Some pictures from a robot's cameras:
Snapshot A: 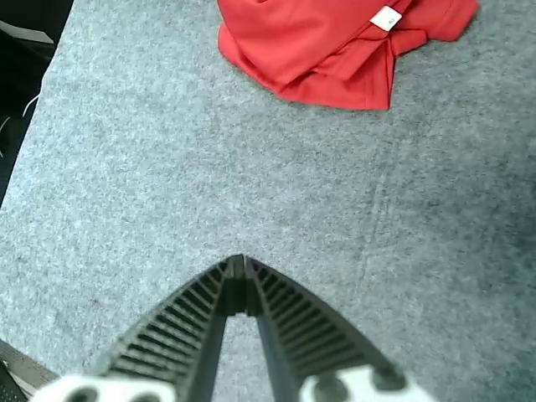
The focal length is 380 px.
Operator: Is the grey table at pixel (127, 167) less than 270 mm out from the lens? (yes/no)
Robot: no
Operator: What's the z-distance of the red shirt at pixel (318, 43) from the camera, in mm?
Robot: approx. 276 mm
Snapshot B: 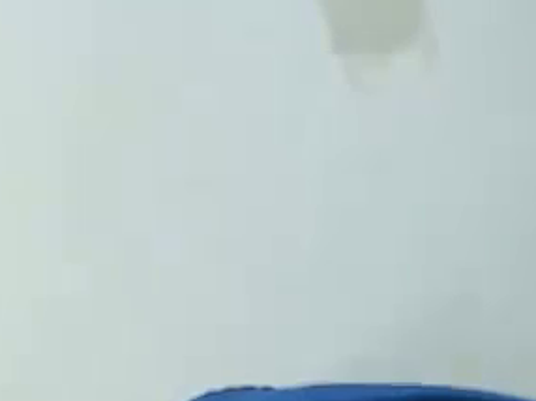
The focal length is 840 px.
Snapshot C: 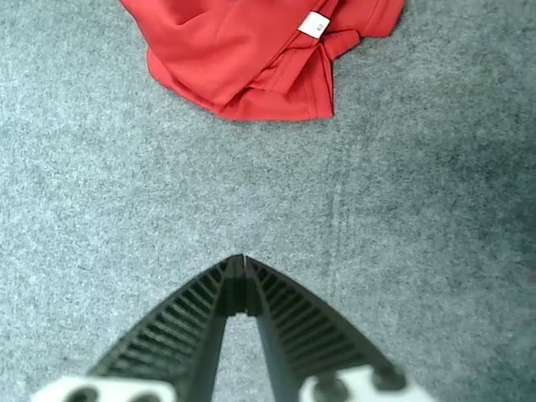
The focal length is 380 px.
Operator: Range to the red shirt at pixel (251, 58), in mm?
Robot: approx. 259 mm
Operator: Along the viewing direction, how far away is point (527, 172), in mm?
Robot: approx. 245 mm
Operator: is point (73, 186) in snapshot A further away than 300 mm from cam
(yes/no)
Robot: yes
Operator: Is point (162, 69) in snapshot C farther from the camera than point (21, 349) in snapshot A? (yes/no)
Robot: no
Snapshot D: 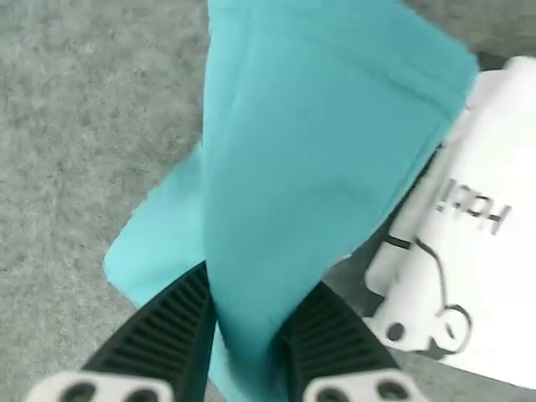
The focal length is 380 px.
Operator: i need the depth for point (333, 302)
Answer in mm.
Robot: approx. 105 mm
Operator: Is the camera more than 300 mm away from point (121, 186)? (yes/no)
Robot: no
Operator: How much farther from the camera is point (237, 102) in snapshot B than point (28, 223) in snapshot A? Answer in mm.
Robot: 123 mm
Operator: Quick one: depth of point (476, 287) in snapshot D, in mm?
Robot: approx. 207 mm
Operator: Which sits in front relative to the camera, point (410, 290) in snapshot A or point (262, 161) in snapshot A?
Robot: point (410, 290) in snapshot A
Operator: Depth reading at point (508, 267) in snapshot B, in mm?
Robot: approx. 567 mm
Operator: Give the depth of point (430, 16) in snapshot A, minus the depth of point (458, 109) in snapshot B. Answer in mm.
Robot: -272 mm
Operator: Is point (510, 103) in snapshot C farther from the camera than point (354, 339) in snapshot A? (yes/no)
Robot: yes
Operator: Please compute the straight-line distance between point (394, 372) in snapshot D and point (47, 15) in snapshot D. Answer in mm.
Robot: approx. 268 mm
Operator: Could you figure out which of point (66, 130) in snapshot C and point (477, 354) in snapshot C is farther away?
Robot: point (66, 130) in snapshot C
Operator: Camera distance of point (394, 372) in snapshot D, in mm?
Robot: approx. 78 mm
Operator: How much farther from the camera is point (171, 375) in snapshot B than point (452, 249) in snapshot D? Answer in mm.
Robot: 335 mm
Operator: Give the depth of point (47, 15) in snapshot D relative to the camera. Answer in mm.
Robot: approx. 230 mm
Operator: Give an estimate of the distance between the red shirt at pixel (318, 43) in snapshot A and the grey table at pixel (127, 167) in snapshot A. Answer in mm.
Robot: approx. 211 mm
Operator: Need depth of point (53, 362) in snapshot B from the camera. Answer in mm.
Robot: approx. 520 mm
